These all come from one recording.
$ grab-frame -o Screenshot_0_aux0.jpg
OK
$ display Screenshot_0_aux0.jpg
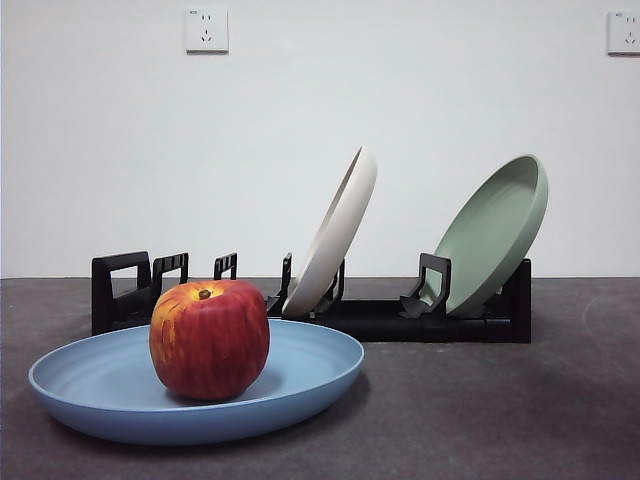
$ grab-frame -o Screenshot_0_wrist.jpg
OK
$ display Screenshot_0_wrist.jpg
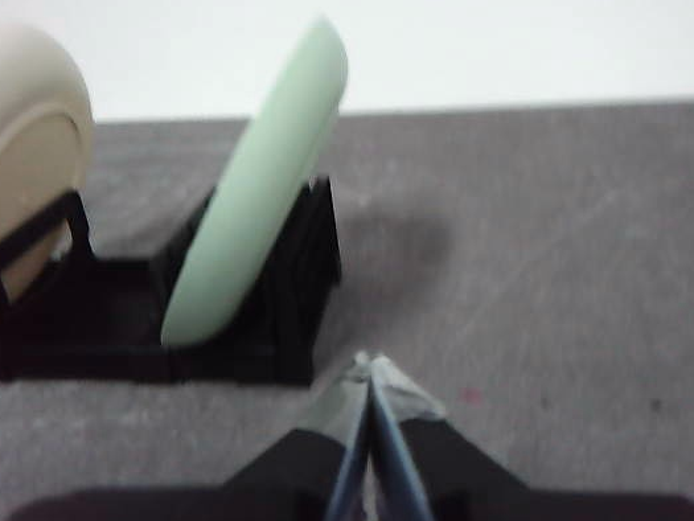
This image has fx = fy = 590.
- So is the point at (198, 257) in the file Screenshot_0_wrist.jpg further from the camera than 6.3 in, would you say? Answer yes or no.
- Yes.
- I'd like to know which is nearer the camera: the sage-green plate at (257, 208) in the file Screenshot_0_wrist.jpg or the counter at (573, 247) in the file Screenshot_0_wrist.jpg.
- The sage-green plate.
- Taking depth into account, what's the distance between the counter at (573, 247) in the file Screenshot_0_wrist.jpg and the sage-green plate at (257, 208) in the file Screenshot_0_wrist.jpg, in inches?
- Roughly 10.5 in.
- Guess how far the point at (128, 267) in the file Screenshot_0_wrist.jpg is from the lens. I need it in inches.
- Roughly 17.2 in.
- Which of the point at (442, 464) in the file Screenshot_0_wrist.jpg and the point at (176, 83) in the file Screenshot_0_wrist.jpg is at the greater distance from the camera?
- The point at (176, 83) in the file Screenshot_0_wrist.jpg.
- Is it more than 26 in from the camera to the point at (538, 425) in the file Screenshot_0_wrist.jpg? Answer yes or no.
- No.
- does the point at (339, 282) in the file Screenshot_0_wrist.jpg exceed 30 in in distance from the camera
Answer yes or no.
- No.
